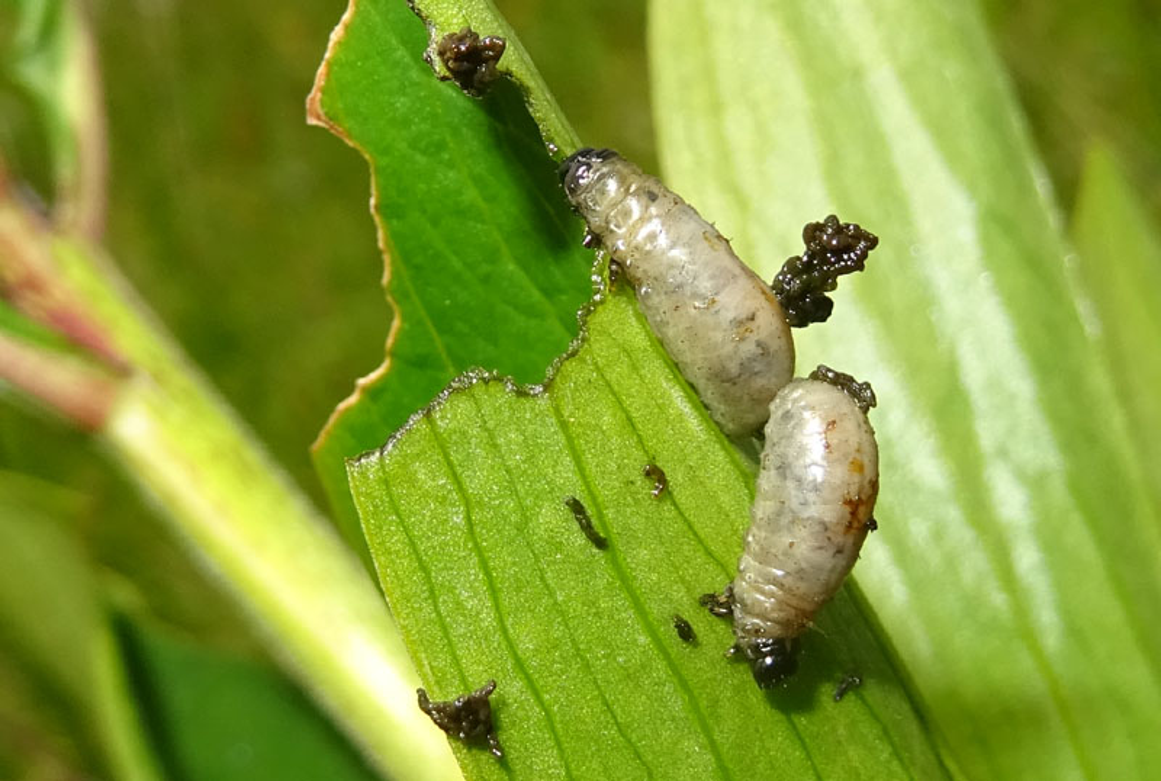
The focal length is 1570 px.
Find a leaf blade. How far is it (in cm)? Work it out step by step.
Pixel: (611, 601)
Edges: (415, 423), (938, 775)
Size in the image = √((938 - 415)² + (775 - 423)²) = 630 px
Physical size ≈ 1.5 cm
Depth = focal length × physical size / size in the image = 1570 × 1.5 / 630 = 3.7 cm
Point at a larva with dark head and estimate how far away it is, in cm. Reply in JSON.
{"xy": [804, 518], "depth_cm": 4.2}
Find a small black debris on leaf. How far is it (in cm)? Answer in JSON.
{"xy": [820, 269], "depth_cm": 4.4}
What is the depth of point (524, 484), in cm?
3.7
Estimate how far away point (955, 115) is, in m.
0.049
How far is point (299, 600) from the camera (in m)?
0.049
